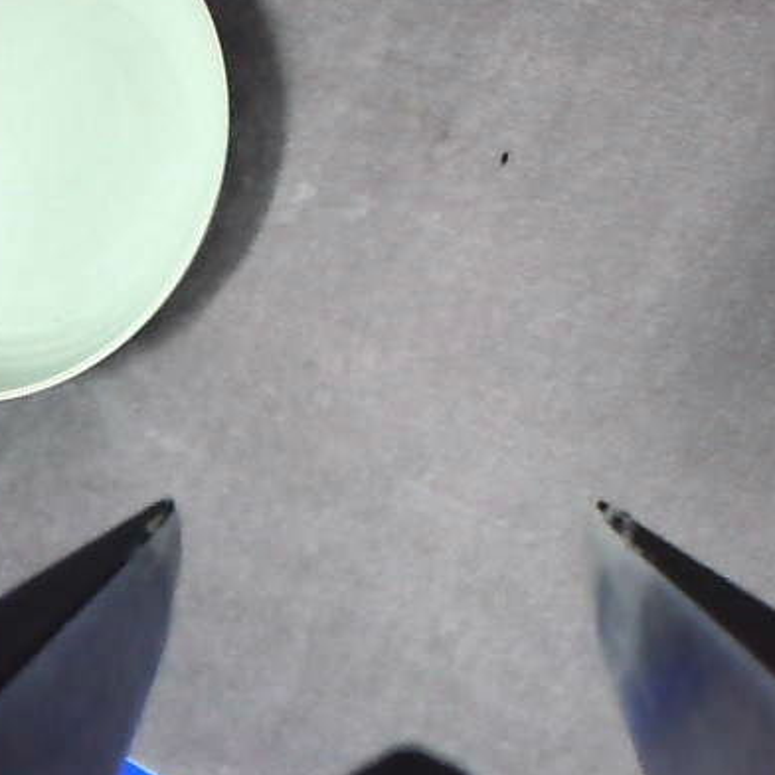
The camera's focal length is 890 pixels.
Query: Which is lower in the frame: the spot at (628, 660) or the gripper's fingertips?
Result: the spot at (628, 660)
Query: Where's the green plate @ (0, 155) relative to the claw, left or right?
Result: left
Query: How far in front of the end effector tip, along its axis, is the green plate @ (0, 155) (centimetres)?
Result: 25.6
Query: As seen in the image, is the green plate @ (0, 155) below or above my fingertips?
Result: above
